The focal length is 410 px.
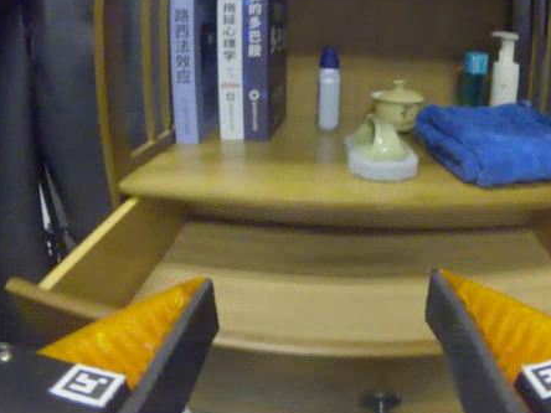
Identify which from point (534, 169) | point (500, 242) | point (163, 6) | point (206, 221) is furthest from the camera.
point (206, 221)

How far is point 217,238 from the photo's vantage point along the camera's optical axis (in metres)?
0.545

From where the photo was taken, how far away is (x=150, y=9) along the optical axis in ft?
1.301

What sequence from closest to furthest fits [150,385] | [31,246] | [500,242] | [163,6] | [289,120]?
[150,385], [163,6], [500,242], [289,120], [31,246]

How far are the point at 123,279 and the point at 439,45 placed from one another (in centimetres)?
62.6

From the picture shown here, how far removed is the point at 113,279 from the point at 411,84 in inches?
22.56

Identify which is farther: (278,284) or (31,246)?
(31,246)

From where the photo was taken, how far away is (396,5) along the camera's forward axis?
1.887 ft

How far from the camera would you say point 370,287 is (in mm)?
447

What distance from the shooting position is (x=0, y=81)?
588mm

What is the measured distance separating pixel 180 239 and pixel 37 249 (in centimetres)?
45.7

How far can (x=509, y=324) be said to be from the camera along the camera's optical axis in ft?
0.341

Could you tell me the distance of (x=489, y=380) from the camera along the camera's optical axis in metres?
0.082

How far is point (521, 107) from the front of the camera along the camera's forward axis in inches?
18.91

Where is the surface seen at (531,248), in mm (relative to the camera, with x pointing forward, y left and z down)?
(467, -336, 81)

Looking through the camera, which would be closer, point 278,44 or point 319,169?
point 319,169

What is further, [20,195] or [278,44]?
[20,195]

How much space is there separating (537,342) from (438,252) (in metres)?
0.428

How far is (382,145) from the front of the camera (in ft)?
1.385

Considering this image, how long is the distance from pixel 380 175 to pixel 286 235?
0.602 ft

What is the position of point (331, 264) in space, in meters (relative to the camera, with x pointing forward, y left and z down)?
(0.490, -0.067, 0.083)

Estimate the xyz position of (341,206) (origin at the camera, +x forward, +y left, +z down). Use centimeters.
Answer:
(38.1, -6.2, 0.1)

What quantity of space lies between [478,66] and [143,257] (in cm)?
56.5
